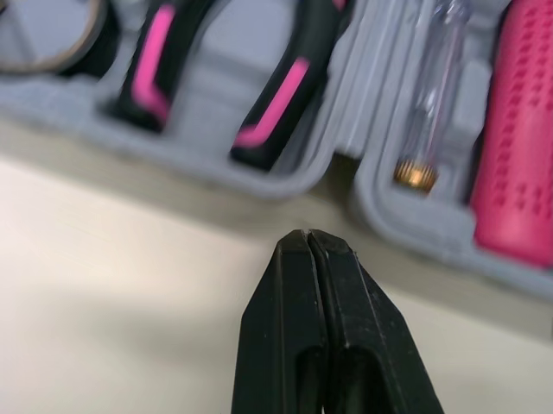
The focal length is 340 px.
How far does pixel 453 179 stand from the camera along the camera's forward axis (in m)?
0.11

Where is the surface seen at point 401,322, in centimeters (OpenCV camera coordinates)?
(2.3, 2.2, 6.3)

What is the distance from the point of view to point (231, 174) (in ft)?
0.29

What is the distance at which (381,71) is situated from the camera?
3.85 inches

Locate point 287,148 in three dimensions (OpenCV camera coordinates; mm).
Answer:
(3, -17, 99)

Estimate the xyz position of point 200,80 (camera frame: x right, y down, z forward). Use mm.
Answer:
(-25, -41, 109)

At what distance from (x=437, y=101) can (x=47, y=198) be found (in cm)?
12.4

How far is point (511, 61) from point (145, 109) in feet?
0.37

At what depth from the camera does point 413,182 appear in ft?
0.31

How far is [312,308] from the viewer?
0.06 meters

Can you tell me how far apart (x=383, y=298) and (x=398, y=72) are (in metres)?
0.07

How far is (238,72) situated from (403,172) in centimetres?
6.0

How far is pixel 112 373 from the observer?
9.4 centimetres

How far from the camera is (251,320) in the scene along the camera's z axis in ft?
0.21

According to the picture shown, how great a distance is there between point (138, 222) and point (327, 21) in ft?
0.28

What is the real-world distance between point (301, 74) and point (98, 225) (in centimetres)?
7.5

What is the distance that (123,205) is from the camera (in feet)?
0.34

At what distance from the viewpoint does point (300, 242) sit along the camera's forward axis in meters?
0.09

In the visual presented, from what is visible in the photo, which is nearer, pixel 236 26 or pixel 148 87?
pixel 148 87
